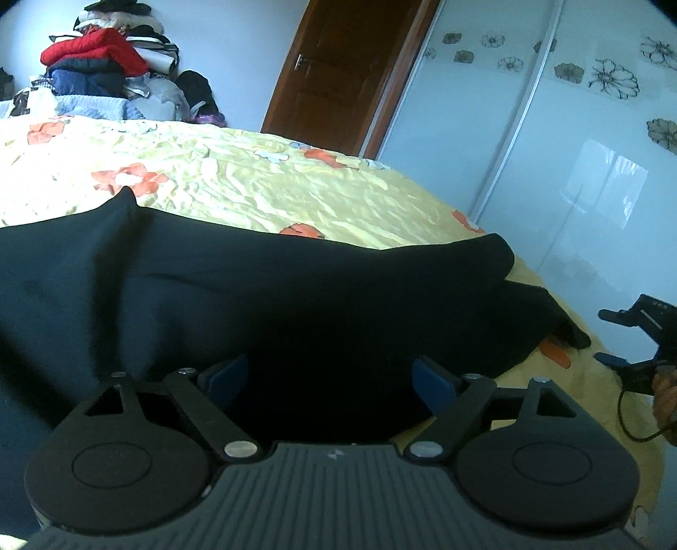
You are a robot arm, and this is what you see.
I'd like the distance from the camera to the bed @ <262, 186>. Measure in cm.
Answer: About 37.5 centimeters.
I'd like the distance from the camera to the spot at <286, 141>. Measure in cm.
Answer: About 66.8 centimeters.
I'd like the distance from the camera to the spot at <555, 237>. Measure in cm.
Answer: About 70.9 centimeters.
I'd like the distance from the camera to the spot at <318, 213>. Measure in cm.
Answer: About 36.2 centimeters.
I'd like the distance from the camera to the spot at <143, 76>. Measure in cm.
Answer: About 135.5 centimeters.
I'd like the distance from the camera to the spot at <169, 281>. Measure in cm.
Answer: About 16.3 centimeters.
